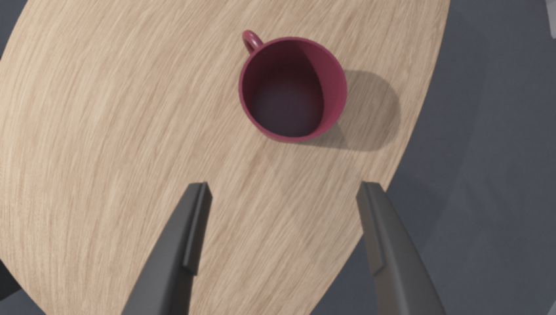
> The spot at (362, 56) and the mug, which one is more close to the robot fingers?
The mug.
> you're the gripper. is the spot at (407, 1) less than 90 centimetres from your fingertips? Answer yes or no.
Yes.
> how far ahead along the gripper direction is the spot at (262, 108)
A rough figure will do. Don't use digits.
Seventeen centimetres.
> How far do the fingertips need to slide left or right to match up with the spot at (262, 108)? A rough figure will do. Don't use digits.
Two centimetres left.
